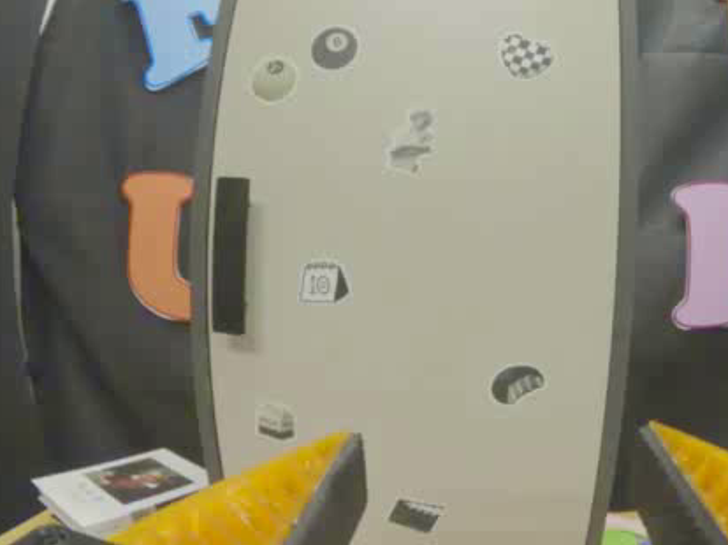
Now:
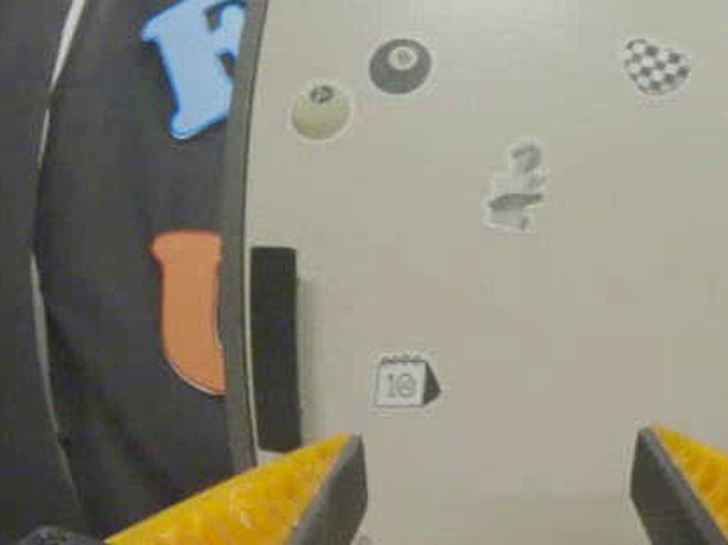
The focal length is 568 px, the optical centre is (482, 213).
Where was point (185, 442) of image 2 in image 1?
[141, 360]
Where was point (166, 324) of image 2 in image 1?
[131, 256]
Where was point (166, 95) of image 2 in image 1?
[141, 50]
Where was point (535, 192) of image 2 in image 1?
[425, 146]
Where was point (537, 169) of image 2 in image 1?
[427, 129]
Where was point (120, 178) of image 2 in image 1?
[95, 123]
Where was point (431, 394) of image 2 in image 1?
[341, 293]
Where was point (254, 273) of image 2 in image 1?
[217, 214]
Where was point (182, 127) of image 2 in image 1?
[154, 80]
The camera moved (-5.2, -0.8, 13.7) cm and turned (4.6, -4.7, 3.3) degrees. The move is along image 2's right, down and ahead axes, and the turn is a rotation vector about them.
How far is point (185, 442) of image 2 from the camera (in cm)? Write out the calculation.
In image 1: (141, 360)
Lens distortion: too large to triangulate
Depth by eye ≈ 80.7 cm
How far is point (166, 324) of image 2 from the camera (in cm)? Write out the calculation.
In image 1: (131, 256)
Lens distortion: too large to triangulate
Depth by eye ≈ 84.3 cm
